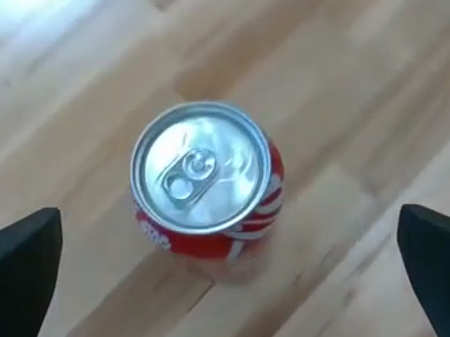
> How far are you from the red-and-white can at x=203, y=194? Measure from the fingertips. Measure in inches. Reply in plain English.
The separation between the fingertips and the red-and-white can at x=203, y=194 measures 2.1 inches.
